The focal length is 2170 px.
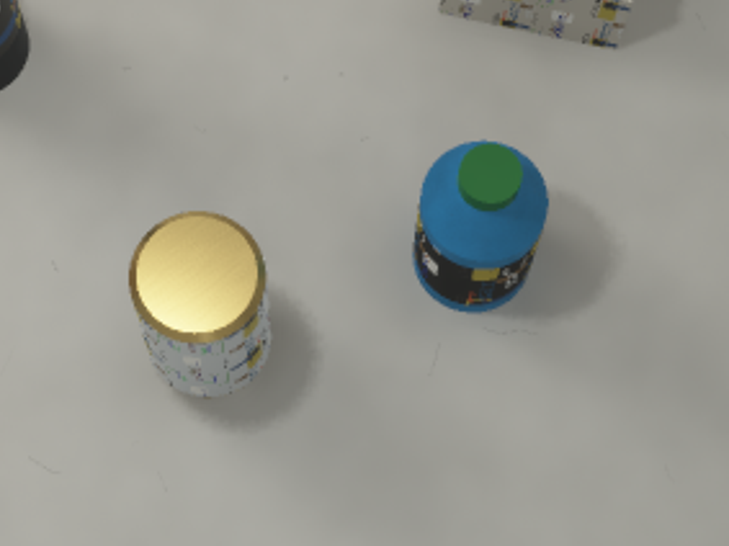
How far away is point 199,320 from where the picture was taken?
1.026 meters

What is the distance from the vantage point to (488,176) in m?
1.033

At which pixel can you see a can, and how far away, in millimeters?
(202, 302), 1028 millimeters

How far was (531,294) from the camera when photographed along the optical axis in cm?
116.0

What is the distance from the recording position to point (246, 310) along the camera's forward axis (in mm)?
1028

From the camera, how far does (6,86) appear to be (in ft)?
3.893

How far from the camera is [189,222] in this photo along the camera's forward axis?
3.410ft

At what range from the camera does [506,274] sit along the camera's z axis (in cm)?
109.5
